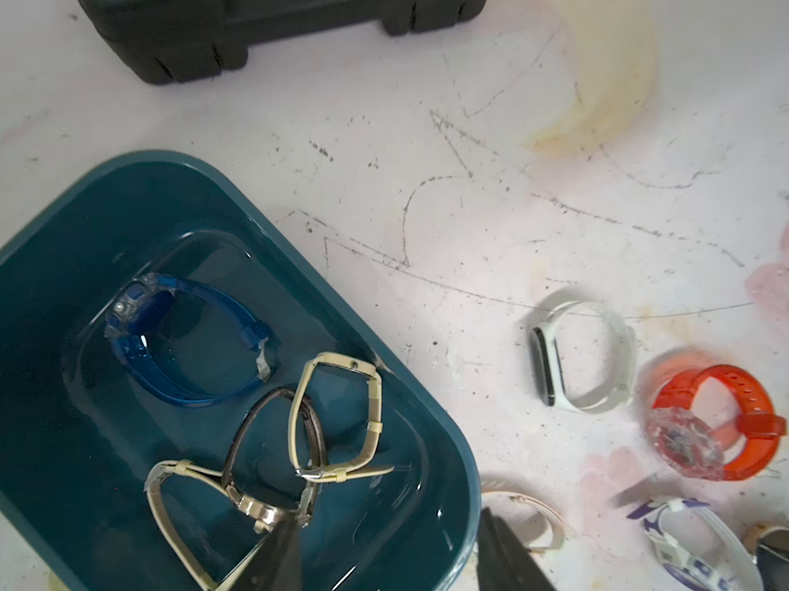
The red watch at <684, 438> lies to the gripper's right.
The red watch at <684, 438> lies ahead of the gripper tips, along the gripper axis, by 11 cm.
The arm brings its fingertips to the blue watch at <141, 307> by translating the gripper 13 cm to the left, 0 cm up and 13 cm forward.
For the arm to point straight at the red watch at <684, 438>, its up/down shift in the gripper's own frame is 6 cm down.
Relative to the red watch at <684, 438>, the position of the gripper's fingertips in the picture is lower.
